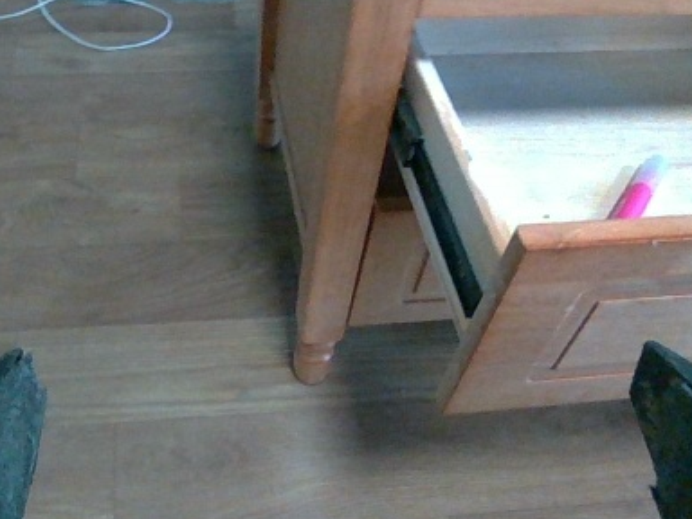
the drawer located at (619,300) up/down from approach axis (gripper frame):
11.9 cm down
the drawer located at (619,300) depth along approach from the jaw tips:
18.5 cm
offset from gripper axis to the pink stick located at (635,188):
23.4 cm right and 13.6 cm down
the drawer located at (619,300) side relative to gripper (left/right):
right
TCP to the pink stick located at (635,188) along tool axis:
33.4 cm
